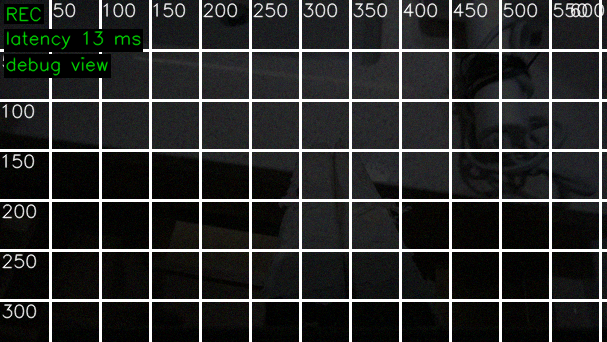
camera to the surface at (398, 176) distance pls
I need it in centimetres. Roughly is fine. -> about 30cm
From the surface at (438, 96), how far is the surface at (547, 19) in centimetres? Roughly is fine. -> about 14cm
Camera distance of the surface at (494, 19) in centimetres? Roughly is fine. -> about 29cm
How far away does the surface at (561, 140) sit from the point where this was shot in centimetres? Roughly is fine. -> about 25cm
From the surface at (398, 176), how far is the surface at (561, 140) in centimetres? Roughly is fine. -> about 13cm
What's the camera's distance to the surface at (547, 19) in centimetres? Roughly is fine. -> about 32cm
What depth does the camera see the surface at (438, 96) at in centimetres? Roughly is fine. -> about 32cm
